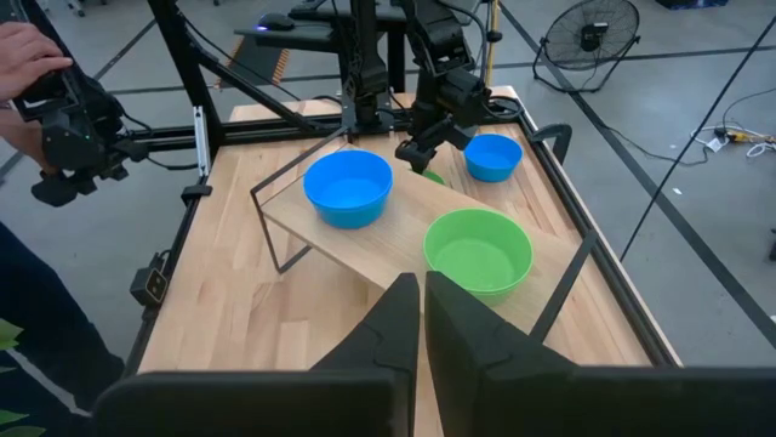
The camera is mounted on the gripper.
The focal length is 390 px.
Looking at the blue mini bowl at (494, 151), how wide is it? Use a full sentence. The real width of the blue mini bowl at (494, 151) is roughly 4.3 inches.
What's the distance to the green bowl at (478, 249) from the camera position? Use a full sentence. In camera coordinates, the green bowl at (478, 249) has a depth of 18.7 inches.
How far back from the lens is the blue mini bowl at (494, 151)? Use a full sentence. The image puts the blue mini bowl at (494, 151) at a depth of 32.9 inches.
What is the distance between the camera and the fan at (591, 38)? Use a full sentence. Measured from the camera, the fan at (591, 38) is 100.6 inches away.
